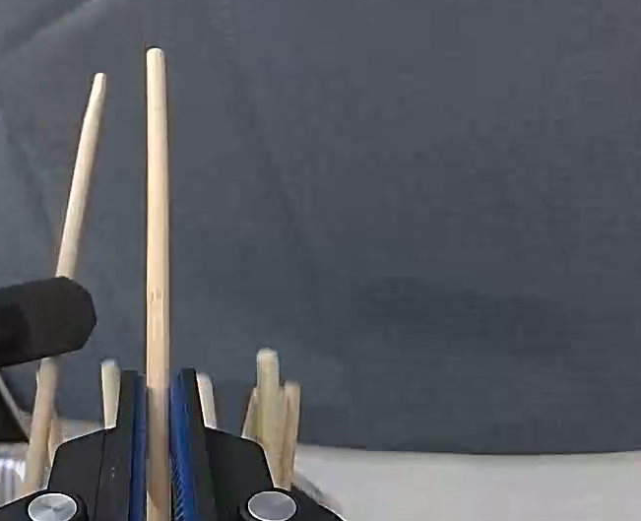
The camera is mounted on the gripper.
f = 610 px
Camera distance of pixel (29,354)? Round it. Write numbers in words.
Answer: thirteen centimetres
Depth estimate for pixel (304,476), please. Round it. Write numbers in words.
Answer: thirty-nine centimetres
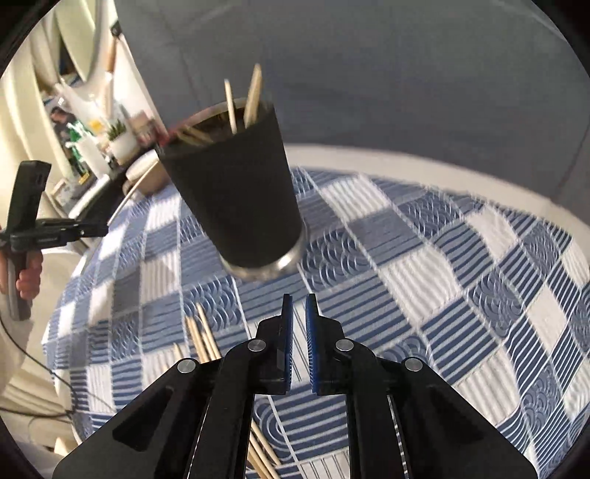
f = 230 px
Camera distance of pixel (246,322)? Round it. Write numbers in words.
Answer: twenty-two centimetres
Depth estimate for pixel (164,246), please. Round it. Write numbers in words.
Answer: thirty-two centimetres
